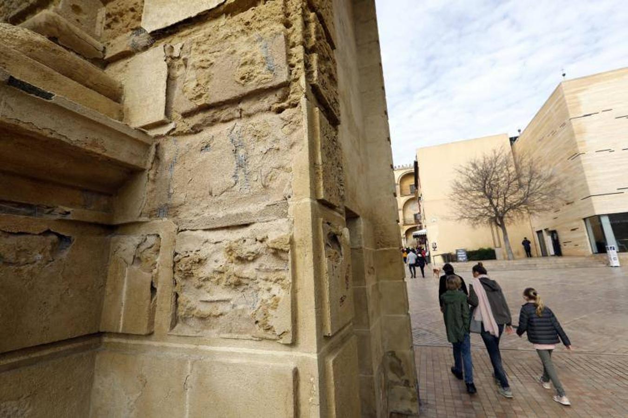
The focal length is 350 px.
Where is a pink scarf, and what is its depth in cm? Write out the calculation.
Position in the image: (484, 307)
Edges: (475, 277), (492, 334)
Size in pixels = sqrt((492 - 475)^2 + (334 - 277)^2) = 59 px
Actual size: about 73.9 cm
Distance from the camera = focal length * actual size / size in pixels = 350 * 73.9 / 59 = 438.4 cm
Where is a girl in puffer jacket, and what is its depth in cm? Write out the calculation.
Position in the image: (543, 337)
Edges: (528, 287), (563, 404)
Size in pixels = sqrt((563 - 528)^2 + (404 - 287)^2) = 122 px
Actual size: about 140.4 cm
Distance from the camera = focal length * actual size / size in pixels = 350 * 140.4 / 122 = 402.8 cm
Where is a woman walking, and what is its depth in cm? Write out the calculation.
Position in the image: (490, 321)
Edges: (480, 262), (505, 396)
Size in pixels = sqrt((505 - 480)^2 + (396 - 262)^2) = 136 px
Actual size: about 169.7 cm
Distance from the camera = focal length * actual size / size in pixels = 350 * 169.7 / 136 = 436.7 cm
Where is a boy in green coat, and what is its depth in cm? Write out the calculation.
Position in the image: (458, 330)
Edges: (450, 276), (469, 393)
Size in pixels = sqrt((469 - 450)^2 + (393 - 276)^2) = 119 px
Actual size: about 147.8 cm
Distance from the camera = focal length * actual size / size in pixels = 350 * 147.8 / 119 = 434.7 cm
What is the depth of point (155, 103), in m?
2.183
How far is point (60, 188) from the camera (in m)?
1.992
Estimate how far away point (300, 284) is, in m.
1.778
